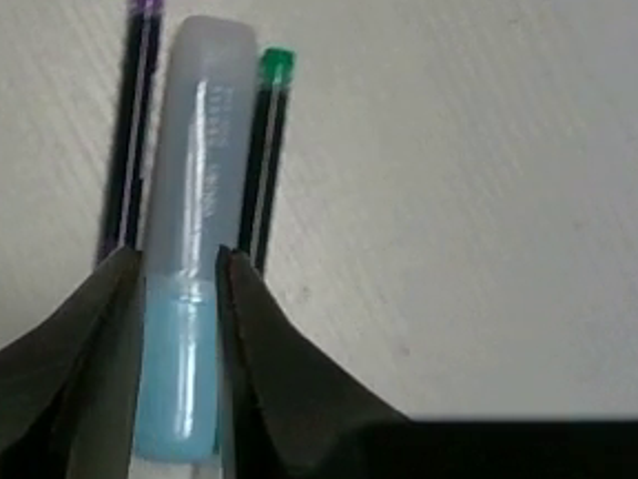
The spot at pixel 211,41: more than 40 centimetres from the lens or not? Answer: no
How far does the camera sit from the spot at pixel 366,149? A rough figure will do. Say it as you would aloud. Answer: twenty-six centimetres
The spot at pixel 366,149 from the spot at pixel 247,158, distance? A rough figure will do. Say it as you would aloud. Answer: four centimetres
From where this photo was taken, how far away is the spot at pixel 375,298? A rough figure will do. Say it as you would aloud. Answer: twenty-five centimetres
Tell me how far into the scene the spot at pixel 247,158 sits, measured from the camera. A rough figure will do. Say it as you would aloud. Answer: twenty-four centimetres
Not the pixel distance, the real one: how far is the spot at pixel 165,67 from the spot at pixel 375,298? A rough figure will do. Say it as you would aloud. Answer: nine centimetres
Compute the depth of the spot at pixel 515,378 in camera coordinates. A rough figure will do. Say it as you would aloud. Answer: twenty-six centimetres
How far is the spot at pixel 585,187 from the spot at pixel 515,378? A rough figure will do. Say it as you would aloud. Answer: six centimetres
